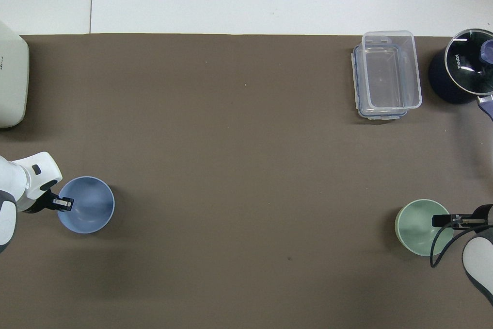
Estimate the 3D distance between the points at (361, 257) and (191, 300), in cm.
44.0
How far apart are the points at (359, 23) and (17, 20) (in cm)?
94.1
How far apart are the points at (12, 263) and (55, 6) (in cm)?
69.7
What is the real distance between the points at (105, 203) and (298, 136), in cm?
52.6
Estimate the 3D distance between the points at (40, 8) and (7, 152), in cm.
40.6
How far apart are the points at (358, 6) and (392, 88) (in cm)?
24.9
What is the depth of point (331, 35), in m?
0.900
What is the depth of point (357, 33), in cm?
90.4
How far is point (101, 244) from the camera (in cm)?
84.0
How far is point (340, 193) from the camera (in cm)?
85.0
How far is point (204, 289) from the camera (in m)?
0.825
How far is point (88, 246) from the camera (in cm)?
83.8
